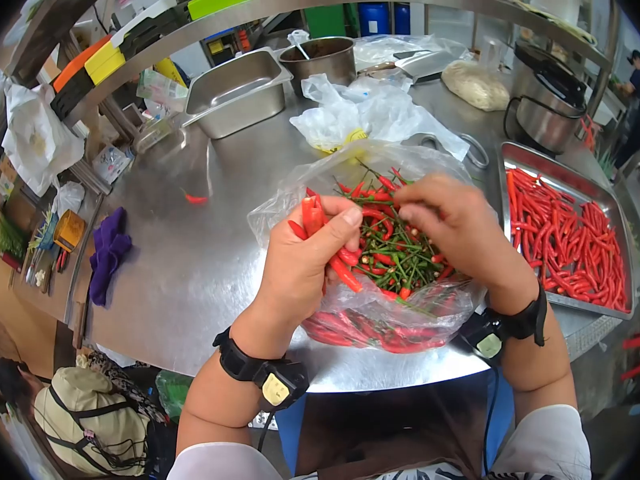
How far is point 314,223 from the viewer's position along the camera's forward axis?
0.642 feet

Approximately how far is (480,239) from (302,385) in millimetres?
197

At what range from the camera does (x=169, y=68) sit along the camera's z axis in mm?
806

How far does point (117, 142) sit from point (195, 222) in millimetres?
711

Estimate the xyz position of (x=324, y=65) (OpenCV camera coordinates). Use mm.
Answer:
(10, -394, 455)

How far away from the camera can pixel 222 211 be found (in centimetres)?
41.6

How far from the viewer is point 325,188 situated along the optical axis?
33.8cm

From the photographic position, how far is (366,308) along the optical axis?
230 mm

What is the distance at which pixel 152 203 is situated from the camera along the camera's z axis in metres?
0.467

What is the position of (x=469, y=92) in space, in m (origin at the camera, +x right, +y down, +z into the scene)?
(0.361, -0.352, 0.431)

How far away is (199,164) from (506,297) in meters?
0.603

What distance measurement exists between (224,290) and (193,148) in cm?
42.1

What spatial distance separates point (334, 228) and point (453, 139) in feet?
1.138

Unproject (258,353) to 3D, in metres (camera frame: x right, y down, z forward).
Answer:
(-0.057, 0.106, 0.208)

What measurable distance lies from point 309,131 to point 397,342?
15.06 inches

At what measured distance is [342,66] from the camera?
1.547 ft

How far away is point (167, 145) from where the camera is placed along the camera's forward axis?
597mm

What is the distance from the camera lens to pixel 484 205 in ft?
0.572
